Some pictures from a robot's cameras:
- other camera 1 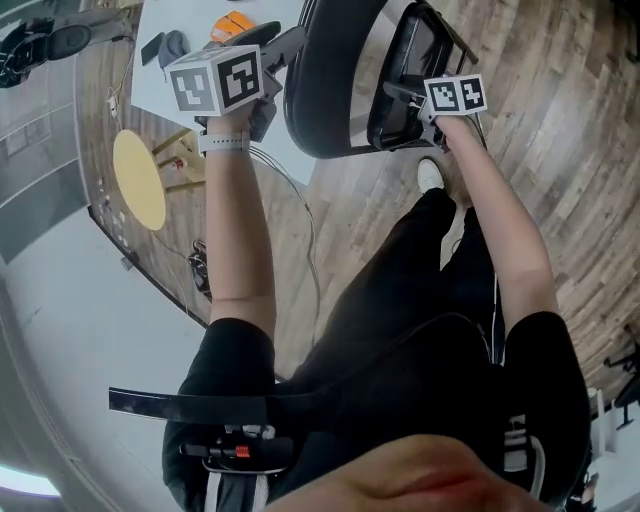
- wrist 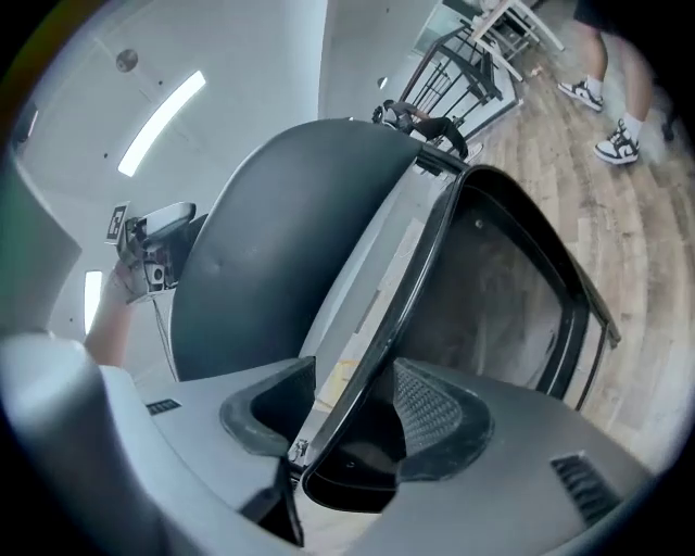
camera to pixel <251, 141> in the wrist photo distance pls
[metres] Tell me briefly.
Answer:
It's about 2.58 m away.
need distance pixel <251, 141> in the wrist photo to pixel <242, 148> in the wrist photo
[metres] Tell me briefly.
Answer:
Straight line: 0.25 m.
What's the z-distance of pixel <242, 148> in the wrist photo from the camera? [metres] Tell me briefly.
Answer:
2.52 m from the camera.
